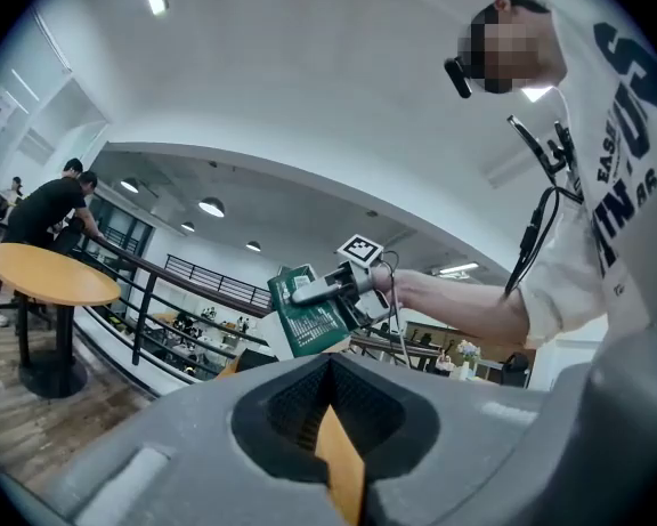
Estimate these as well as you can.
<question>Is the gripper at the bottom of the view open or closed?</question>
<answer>It looks at least partly open, with a gap visible between its dark jaws.</answer>
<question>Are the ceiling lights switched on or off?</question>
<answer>The ceiling lights are switched on.</answer>
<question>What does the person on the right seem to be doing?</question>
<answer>They seem to be using a hand-held gripper to pick up or move a green item.</answer>
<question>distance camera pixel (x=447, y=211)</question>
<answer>approx. 160cm</answer>
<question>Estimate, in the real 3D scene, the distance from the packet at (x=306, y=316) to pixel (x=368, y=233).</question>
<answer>approx. 500cm</answer>
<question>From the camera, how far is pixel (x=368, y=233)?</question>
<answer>approx. 501cm</answer>
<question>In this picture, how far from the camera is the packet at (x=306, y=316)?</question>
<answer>approx. 26cm</answer>
